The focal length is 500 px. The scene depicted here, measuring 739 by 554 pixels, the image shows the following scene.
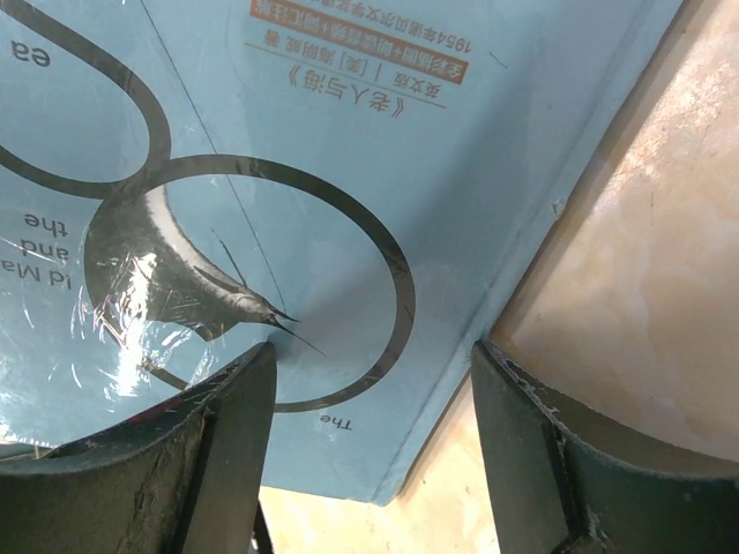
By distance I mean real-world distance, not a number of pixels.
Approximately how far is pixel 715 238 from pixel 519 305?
0.054m

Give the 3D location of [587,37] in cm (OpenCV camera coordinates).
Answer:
(4.3, -4.7, 9.6)

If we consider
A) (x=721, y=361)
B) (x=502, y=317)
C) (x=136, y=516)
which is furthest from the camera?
(x=502, y=317)

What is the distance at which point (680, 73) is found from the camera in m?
0.097

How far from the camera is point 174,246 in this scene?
12.8 cm

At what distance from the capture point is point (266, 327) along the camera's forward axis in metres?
0.144

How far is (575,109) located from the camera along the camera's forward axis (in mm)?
104

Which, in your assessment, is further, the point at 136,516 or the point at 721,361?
the point at 721,361

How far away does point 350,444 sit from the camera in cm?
17.7

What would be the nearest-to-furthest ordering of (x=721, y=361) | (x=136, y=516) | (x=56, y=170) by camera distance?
(x=136, y=516)
(x=721, y=361)
(x=56, y=170)

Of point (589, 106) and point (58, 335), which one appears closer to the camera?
point (589, 106)

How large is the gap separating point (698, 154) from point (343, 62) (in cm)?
7.2

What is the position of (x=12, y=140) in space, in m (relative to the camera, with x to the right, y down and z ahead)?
(-0.079, -0.030, 0.113)

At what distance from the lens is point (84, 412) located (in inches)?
6.62

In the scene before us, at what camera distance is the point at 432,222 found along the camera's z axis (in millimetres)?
122

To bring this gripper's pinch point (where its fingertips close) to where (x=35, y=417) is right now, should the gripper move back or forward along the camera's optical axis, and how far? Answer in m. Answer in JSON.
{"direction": "forward", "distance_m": 0.021}

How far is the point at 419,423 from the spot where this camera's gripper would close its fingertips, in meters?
0.037

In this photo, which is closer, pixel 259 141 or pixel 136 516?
pixel 136 516

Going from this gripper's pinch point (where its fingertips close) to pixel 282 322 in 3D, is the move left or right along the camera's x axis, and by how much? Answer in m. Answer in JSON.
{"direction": "left", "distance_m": 0.026}

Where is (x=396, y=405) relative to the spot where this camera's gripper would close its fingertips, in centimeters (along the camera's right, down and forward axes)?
(0.7, 2.1, 1.4)

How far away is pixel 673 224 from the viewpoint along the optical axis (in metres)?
0.100

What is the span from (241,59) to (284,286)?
58 millimetres

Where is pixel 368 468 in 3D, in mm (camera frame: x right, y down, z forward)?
(0, 71, 184)

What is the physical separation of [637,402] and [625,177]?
0.166ft

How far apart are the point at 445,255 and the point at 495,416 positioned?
41 millimetres

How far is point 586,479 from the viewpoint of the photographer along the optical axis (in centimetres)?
6.6

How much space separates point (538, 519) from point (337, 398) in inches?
3.37
